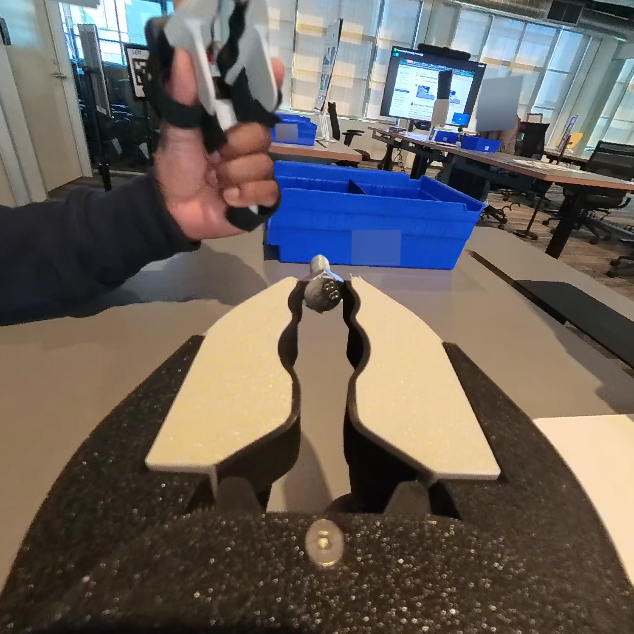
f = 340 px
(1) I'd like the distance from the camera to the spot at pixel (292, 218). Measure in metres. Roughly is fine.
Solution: 0.43 metres
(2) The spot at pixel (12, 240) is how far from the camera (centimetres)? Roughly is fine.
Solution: 29 centimetres
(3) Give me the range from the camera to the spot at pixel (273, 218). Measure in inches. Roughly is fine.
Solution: 17 inches
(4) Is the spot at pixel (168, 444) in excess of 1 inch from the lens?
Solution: Yes
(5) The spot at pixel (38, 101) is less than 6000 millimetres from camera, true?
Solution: Yes
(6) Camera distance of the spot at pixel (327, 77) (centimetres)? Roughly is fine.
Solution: 191 centimetres
